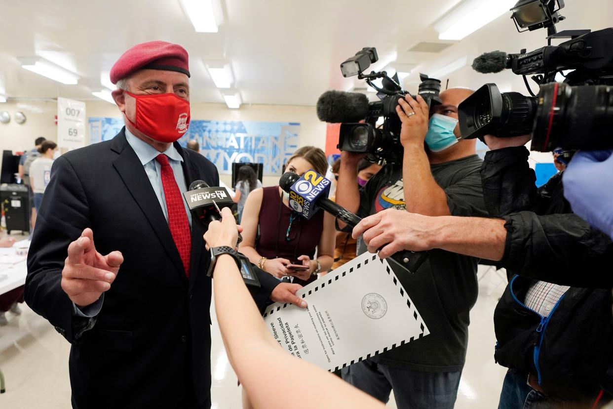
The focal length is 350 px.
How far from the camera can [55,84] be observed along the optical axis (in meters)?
8.69

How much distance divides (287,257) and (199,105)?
9224 mm

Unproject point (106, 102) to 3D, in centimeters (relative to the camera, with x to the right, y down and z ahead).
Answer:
(-577, -296, 1008)

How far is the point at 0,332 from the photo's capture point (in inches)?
121

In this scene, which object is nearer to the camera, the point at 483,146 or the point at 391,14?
the point at 391,14

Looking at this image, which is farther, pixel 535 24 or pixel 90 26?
pixel 90 26

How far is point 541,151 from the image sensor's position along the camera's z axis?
0.66 metres

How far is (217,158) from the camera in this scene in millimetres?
10141

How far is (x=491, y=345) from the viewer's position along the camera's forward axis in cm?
332

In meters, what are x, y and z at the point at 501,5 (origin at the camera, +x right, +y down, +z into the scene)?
(2.02, -2.06, 3.62)

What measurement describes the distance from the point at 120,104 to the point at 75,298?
2.16ft

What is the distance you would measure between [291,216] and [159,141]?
87 centimetres

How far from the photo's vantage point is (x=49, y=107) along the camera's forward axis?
34.1ft

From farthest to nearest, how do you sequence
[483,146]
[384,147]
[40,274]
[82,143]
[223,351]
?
1. [483,146]
2. [82,143]
3. [223,351]
4. [384,147]
5. [40,274]

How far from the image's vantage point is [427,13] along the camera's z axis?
4.23m

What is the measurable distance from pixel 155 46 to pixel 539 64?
3.64 feet

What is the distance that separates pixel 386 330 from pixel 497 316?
0.44 meters

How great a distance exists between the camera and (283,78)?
291 inches

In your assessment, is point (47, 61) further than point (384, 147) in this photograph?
Yes

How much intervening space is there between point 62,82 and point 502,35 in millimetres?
9025

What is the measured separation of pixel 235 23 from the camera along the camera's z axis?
474cm

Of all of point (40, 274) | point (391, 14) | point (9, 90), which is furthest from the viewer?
point (9, 90)

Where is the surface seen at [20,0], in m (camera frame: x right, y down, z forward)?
(-3.41, -2.44, 4.17)
